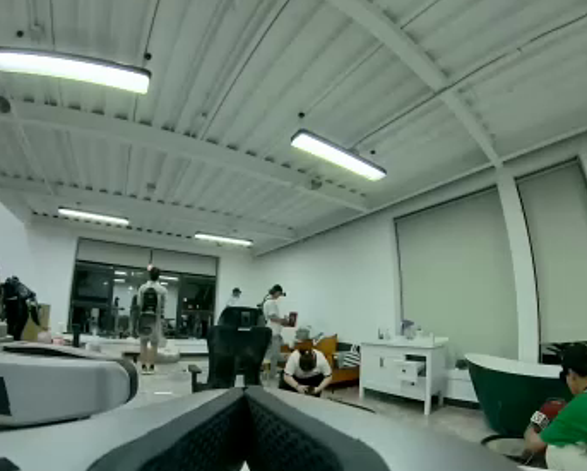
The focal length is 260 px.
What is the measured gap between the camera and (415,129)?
8.433ft

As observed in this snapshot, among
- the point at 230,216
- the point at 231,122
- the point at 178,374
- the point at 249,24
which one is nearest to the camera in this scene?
the point at 249,24

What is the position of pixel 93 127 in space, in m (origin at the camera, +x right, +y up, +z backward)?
(-1.855, 1.090, -1.942)

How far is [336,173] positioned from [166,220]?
10.701 feet

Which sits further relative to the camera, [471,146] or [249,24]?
[471,146]

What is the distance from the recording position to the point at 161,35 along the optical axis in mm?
1438

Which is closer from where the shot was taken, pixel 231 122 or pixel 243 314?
pixel 243 314

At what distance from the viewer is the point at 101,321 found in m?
4.20

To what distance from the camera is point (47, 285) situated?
12.164ft

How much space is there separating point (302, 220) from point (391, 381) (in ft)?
10.52

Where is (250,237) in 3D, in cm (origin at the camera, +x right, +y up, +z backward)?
(-88.0, -2.9, -531.1)

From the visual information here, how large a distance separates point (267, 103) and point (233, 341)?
2048 mm

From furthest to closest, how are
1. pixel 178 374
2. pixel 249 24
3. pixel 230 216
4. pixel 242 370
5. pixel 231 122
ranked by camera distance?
pixel 230 216
pixel 178 374
pixel 231 122
pixel 242 370
pixel 249 24

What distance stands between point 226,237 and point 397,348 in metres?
3.50

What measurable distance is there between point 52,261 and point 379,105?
6076 mm

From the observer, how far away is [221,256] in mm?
5289

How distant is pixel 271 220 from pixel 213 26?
3.74 meters

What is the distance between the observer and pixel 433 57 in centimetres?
173.7

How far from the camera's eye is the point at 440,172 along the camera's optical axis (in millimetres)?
3208

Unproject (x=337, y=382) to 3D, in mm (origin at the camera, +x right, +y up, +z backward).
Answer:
(730, -2189, -3560)

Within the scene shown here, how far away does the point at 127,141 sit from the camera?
7.136 feet

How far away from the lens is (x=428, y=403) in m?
2.40

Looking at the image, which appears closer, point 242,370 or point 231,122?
point 242,370
